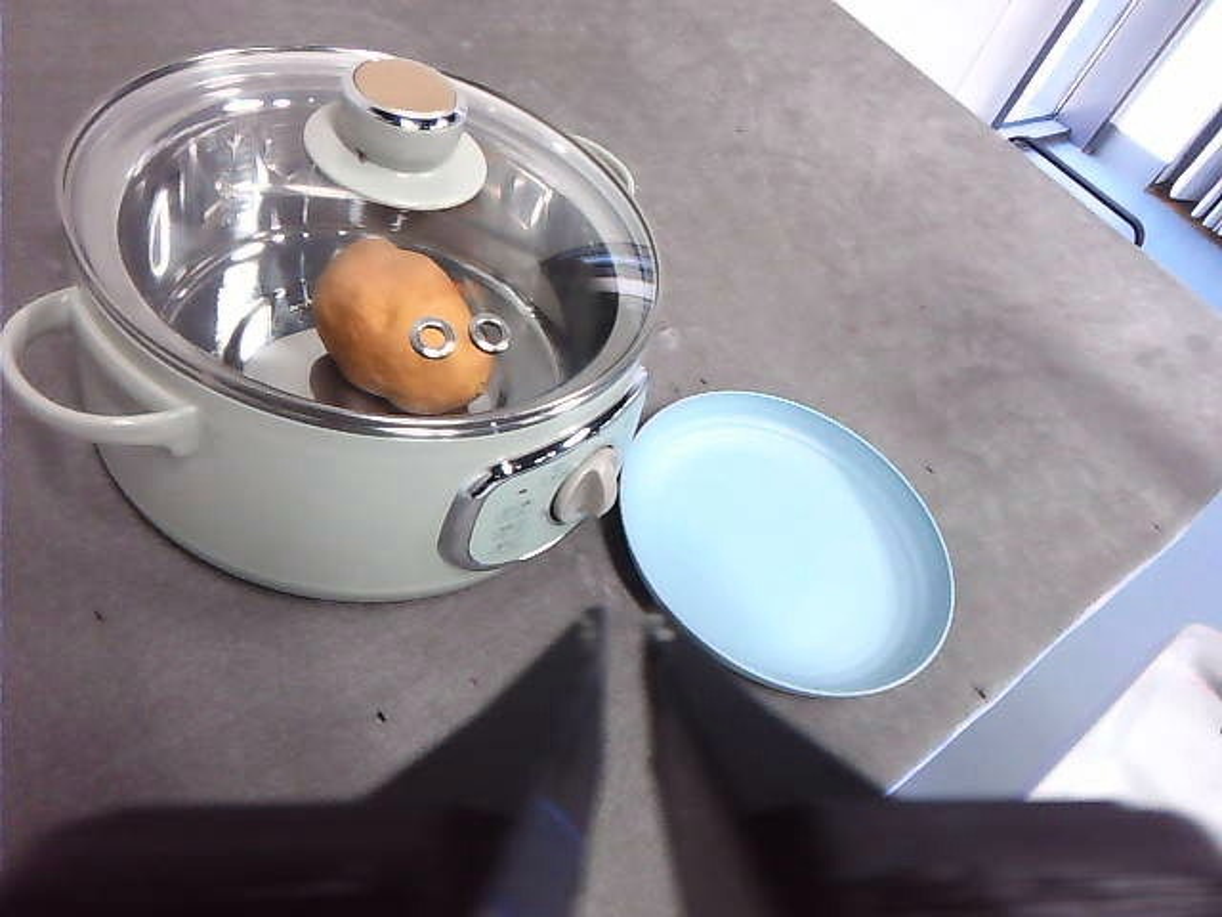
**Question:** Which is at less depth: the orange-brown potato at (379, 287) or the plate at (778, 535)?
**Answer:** In the comparison between the orange-brown potato at (379, 287) and the plate at (778, 535), the closer to the camera is the orange-brown potato.

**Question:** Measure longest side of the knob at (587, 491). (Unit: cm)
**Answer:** At full length, the knob at (587, 491) measures close to 3.6cm.

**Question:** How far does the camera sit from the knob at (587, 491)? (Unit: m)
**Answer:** Seen from the camera, the knob at (587, 491) lies at a depth of 0.370m.

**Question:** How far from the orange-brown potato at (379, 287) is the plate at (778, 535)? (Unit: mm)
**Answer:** Measured in 3D, the distance from the plate at (778, 535) to the orange-brown potato at (379, 287) is 257mm.

